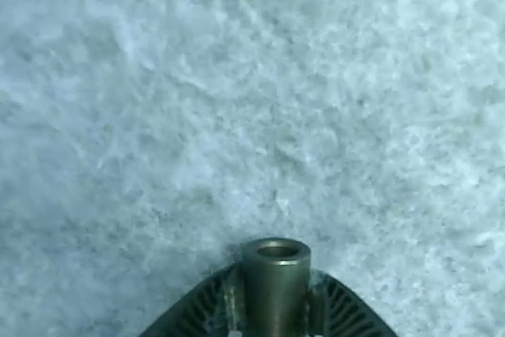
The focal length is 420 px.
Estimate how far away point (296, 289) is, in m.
0.110
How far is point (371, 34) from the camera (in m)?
0.107
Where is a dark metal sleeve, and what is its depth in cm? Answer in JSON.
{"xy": [276, 264], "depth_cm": 10.6}
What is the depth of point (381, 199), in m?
0.122
